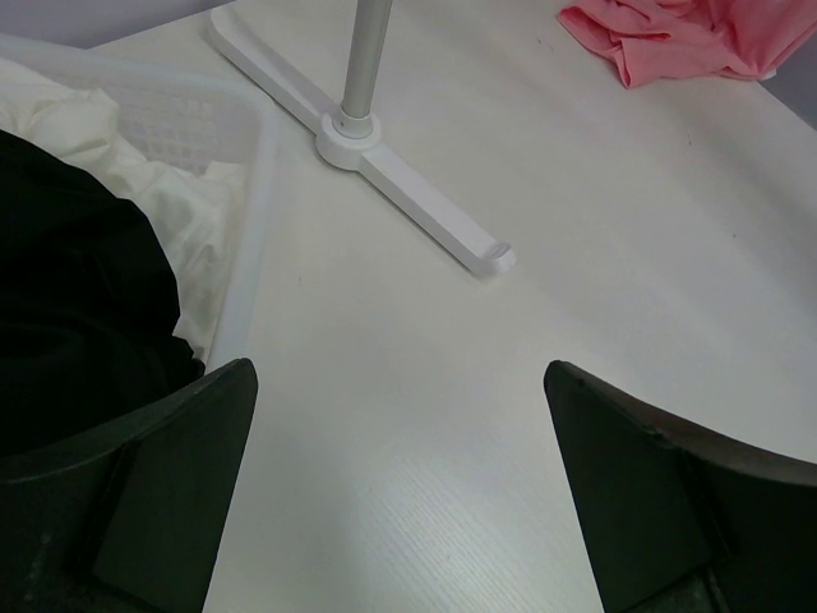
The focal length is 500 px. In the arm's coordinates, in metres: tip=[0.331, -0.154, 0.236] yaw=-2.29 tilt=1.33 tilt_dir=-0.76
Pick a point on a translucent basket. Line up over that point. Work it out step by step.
Translucent basket: pixel (185, 120)
Going straight down, the gripper lands at: (351, 478)
Gap right in the image ≈ -0.137 m
Gap up in the image ≈ 0.226 m
Image right, in the arm's axes = (cos(yaw), sin(yaw)) = (cos(-2.29), sin(-2.29)) = (-0.659, -0.752)
Image up, in the arm's axes = (-sin(yaw), cos(yaw)) = (0.752, -0.659)
Move = gap right × image right + gap up × image up = -0.137 × (-0.659, -0.752) + 0.226 × (0.752, -0.659) = (0.260, -0.046) m
New position = tip + move = (0.331, -0.154) + (0.260, -0.046) = (0.591, -0.200) m
Length of the move = √(0.260² + (-0.046)²) = 0.264 m
Lined up before the move (within 0.02 m)? 0.264 ≥ 0.02, so no
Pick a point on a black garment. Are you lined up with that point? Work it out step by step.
Black garment: pixel (92, 351)
Going straight down, the gripper lands at: (351, 478)
Gap right in the image ≈ -0.123 m
Gap up in the image ≈ 0.028 m
Image right, in the arm's axes = (cos(yaw), sin(yaw)) = (cos(-2.29), sin(-2.29)) = (-0.659, -0.752)
Image up, in the arm's axes = (-sin(yaw), cos(yaw)) = (0.752, -0.659)
Move = gap right × image right + gap up × image up = -0.123 × (-0.659, -0.752) + 0.028 × (0.752, -0.659) = (0.102, 0.074) m
New position = tip + move = (0.331, -0.154) + (0.102, 0.074) = (0.433, -0.080) m
Length of the move = √(0.102² + 0.074²) = 0.126 m
Lined up (within 0.02 m)? 0.126 ≥ 0.02, so no
